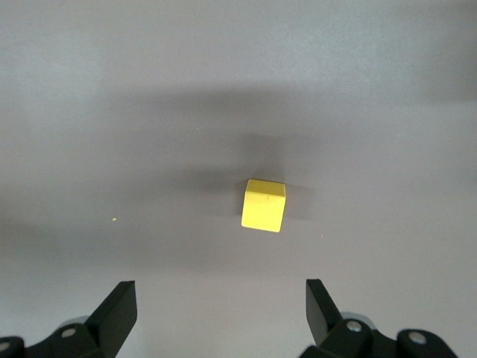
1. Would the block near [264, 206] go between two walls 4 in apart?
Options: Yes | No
Yes
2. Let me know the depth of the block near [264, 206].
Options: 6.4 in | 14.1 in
14.1 in
